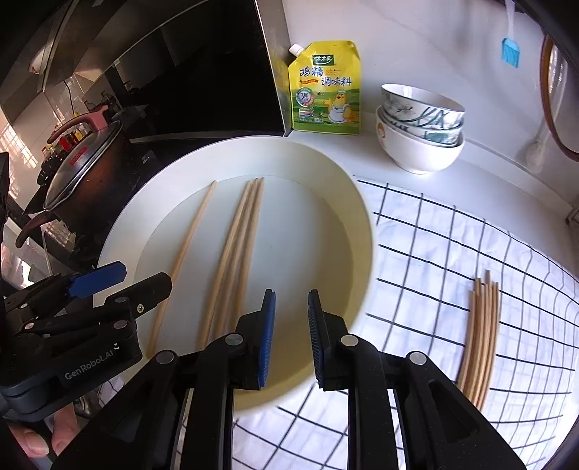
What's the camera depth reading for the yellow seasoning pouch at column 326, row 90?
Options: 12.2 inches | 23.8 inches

12.2 inches

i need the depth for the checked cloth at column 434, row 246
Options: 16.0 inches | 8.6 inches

8.6 inches

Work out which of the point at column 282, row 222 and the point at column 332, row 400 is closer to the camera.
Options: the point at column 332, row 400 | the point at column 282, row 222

the point at column 332, row 400

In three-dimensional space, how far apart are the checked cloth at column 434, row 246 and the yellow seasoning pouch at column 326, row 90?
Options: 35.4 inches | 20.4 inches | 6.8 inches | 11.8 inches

11.8 inches

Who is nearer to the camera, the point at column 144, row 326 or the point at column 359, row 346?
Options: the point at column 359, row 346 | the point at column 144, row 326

the point at column 359, row 346

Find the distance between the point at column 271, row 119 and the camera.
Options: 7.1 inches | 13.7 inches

13.7 inches

